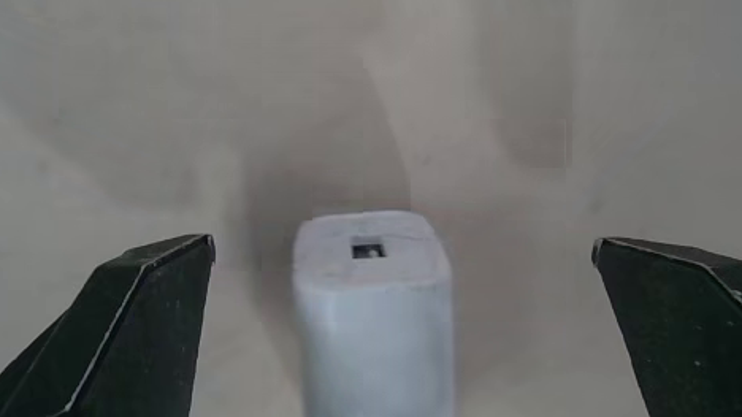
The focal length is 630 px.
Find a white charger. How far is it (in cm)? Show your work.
Pixel: (371, 273)
Edge pixels: (305, 389), (452, 377)
Span in pixels = sqrt((452 - 305)^2 + (389 - 377)^2) = 147 px
Real span: about 2.2 cm
Distance = focal length * real span / span in pixels = 630 * 2.2 / 147 = 9.4 cm
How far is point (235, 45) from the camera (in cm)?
10.8
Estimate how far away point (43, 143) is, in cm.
10.9
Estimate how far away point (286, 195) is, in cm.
11.5
